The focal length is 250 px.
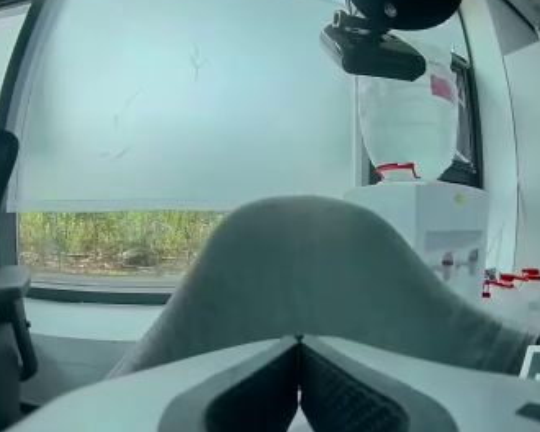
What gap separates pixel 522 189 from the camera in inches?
39.70

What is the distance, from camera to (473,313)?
25.4 cm

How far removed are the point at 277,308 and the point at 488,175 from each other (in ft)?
5.670

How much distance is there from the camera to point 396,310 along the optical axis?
299 millimetres

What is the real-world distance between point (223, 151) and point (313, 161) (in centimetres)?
40.9

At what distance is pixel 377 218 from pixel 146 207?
0.922m

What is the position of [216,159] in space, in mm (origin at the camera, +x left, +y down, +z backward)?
(227, -238, -1024)

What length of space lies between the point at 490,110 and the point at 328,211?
5.680 feet

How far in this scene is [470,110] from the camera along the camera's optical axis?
1289mm

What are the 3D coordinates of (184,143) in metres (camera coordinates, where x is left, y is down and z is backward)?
(0.362, -0.304, -0.993)

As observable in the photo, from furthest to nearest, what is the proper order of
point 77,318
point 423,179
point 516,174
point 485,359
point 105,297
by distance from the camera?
point 516,174
point 105,297
point 77,318
point 423,179
point 485,359

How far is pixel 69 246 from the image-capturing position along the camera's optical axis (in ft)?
3.091

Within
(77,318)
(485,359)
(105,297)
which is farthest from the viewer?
(105,297)

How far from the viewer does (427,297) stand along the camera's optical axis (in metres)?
0.296

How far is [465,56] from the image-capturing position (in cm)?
127.0

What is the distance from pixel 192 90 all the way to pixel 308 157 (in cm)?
59.7

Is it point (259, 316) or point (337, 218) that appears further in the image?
point (337, 218)

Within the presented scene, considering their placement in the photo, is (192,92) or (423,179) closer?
(423,179)

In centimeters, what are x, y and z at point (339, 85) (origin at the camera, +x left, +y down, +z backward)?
(-34.3, -66.2, -112.7)

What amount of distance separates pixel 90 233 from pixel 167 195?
1.282 feet

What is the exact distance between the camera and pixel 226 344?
0.828 feet

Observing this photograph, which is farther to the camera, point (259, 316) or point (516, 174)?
point (516, 174)

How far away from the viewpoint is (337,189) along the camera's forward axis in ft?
3.750
